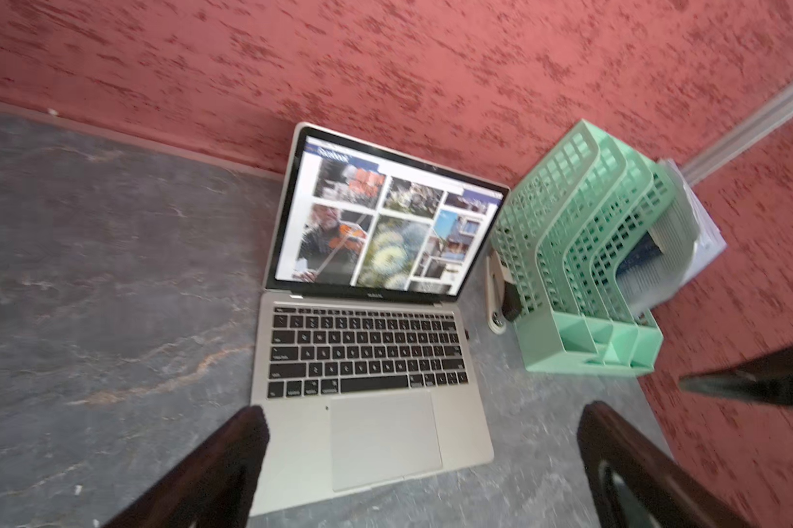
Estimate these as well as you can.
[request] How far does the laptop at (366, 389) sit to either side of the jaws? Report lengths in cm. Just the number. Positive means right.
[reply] -7.2
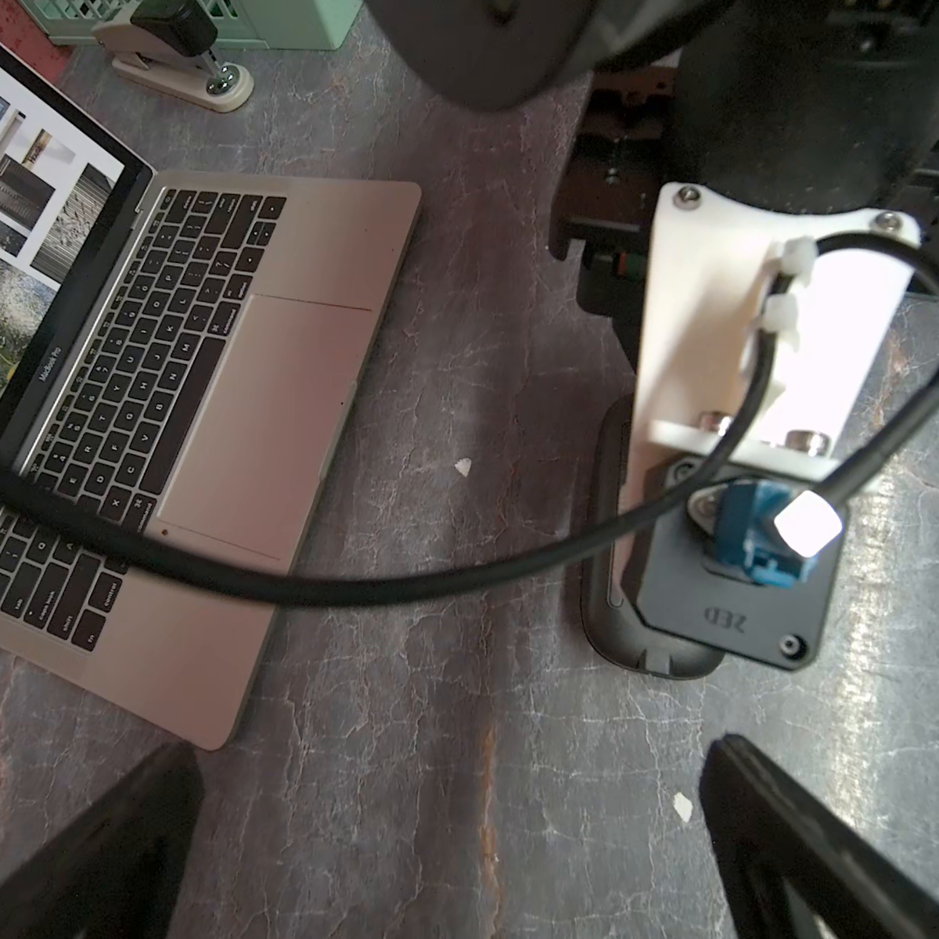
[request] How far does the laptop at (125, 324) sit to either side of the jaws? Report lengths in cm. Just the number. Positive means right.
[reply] -21.2
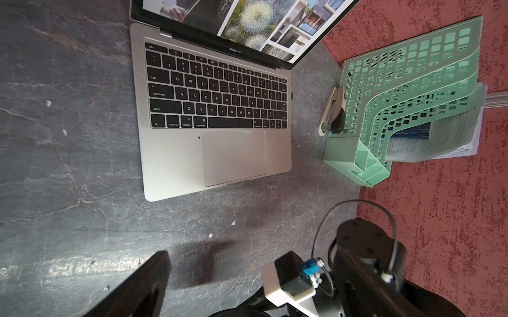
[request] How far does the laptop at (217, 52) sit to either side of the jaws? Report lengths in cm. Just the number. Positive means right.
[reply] -5.6
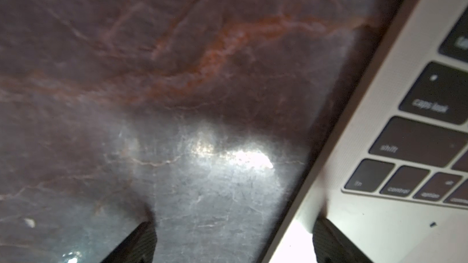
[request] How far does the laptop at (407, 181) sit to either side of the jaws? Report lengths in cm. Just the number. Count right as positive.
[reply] 7.7
